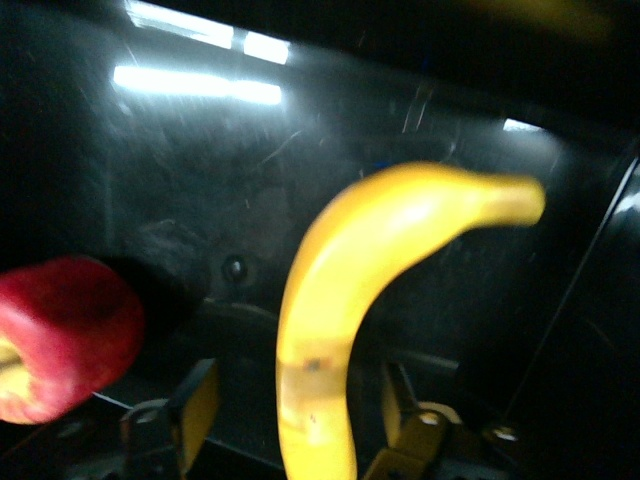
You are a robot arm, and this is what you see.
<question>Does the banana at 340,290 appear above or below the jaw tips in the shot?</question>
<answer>Above</answer>
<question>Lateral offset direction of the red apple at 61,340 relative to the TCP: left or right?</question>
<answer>Left</answer>
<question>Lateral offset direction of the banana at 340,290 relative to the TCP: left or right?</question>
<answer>Right</answer>
